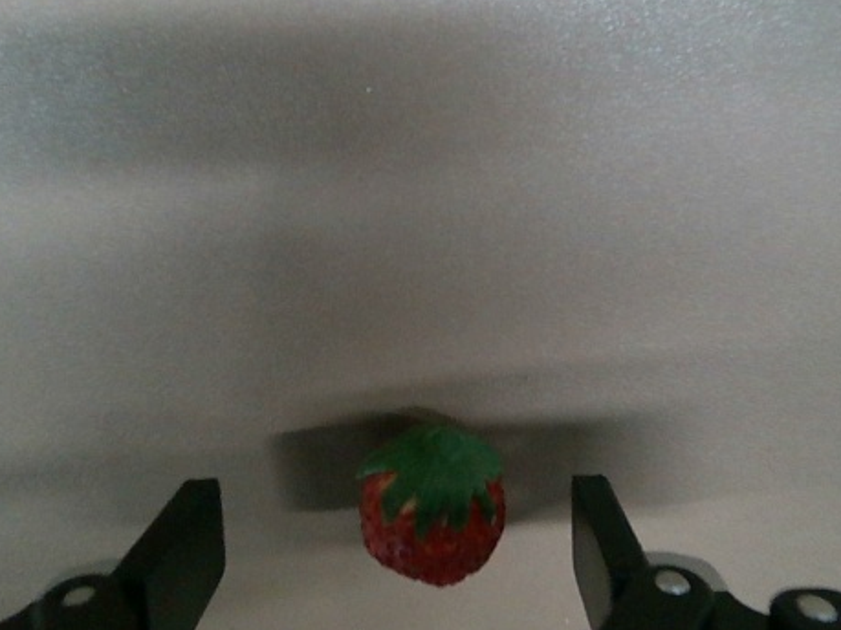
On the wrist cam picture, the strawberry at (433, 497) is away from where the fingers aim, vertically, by 0.9 cm up.
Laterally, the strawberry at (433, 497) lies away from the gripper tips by 0.8 cm to the right.
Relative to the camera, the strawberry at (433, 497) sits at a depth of 14.6 cm.
